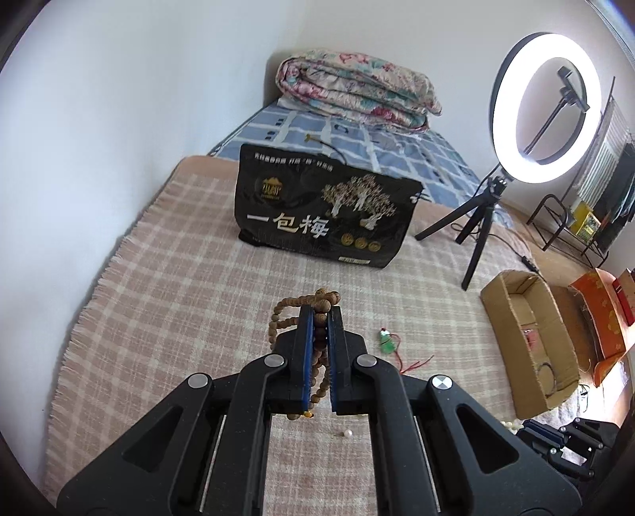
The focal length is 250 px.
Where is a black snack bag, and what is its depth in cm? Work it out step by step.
Position in the image: (314, 205)
Opposite edges: (235, 189), (409, 223)
Size in pixels = √((409 − 235)² + (223 − 189)²) = 177 px
Physical size ≈ 23.4 cm
Depth = focal length × physical size ÷ size in pixels = 250 × 23.4 ÷ 177 = 33.1 cm
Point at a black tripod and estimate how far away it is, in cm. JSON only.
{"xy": [486, 201], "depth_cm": 32.9}
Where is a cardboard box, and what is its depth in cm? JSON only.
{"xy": [521, 307], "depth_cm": 36.3}
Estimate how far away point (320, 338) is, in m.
0.112
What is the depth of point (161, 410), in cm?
4.9
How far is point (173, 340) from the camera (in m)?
0.228
